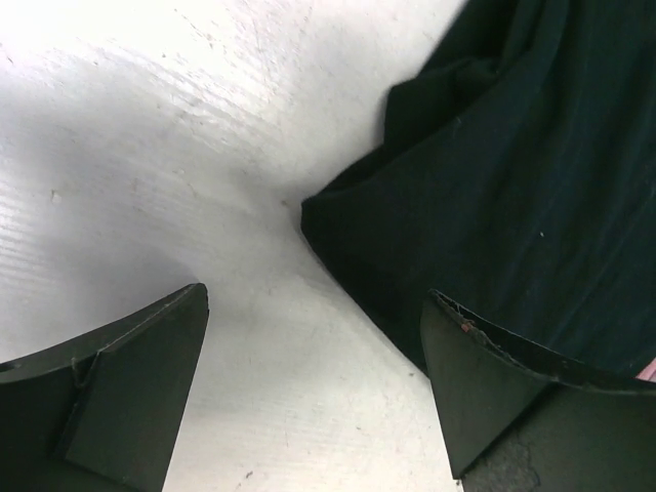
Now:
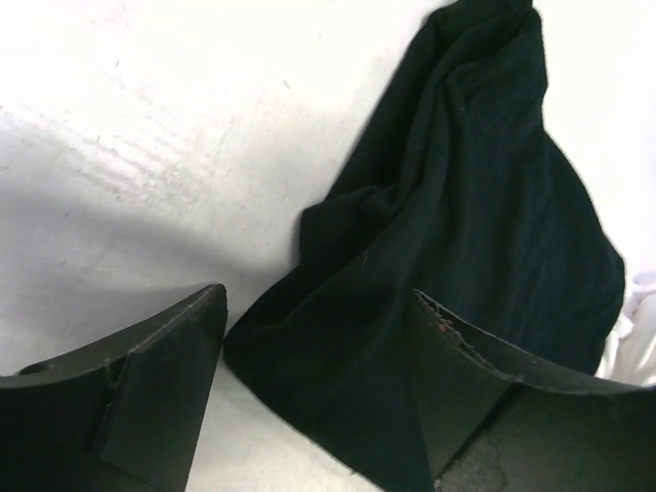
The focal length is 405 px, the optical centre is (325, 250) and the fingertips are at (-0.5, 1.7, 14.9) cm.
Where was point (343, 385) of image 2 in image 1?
[413, 276]
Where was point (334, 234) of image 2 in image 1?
[422, 112]
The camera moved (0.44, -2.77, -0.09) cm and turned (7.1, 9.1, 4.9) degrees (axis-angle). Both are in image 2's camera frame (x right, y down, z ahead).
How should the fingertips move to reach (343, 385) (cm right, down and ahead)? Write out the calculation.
Match in image 1: (413, 276)
Lens distortion: small
Without the rotation = (413, 276) rotated by (-7.1, -9.1, -4.9) degrees = (352, 321)
Shift in y = 321 - 385 = -64 px
Pixels from centre = 321 - 250 = 71 px
Depth = (focal length * move down - pixels from centre * move ahead) / shift = (405 * (-2.77) - 71 * (-0.09)) / (-64) = (-1121.85 - (-6.39)) / (-64) = -1115.46 / (-64) = 17.4 cm
Right of the camera = (x - centre x) * depth / focal length = (343 - 325) * 17.4 / 405 = 0.8 cm
Down from the camera = (y - centre y) * depth / focal length = (385 - 250) * 17.4 / 405 = 5.8 cm
Offset = (right, down, depth) - fingertips = (0.8, 5.8, 17.4) - (-0.5, 1.7, 14.9) = (1.3, 4.1, 2.5) cm
Would the fingertips close on that exact spot? no
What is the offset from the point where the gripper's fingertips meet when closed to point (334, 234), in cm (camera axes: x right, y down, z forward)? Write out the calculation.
Match in image 1: (422, 112)
Lens distortion: small
Without the rotation = (422, 112) rotated by (-7.1, -9.1, -4.9) degrees = (345, 164)
Shift in y = 164 - 234 = -70 px
Pixels from centre = 164 - 250 = -86 px
Depth = (focal length * move down - pixels from centre * move ahead) / shift = (405 * (-2.77) - (-86) * (-0.09)) / (-70) = (-1121.85 - 7.74) / (-70) = -1129.59 / (-70) = 16.1 cm
Right of the camera = (x - centre x) * depth / focal length = (334 - 325) * 16.1 / 405 = 0.4 cm
Down from the camera = (y - centre y) * depth / focal length = (234 - 250) * 16.1 / 405 = -0.6 cm
Offset = (right, down, depth) - fingertips = (0.4, -0.6, 16.1) - (-0.5, 1.7, 14.9) = (0.9, -2.3, 1.2) cm
Would the fingertips close on that exact spot? no
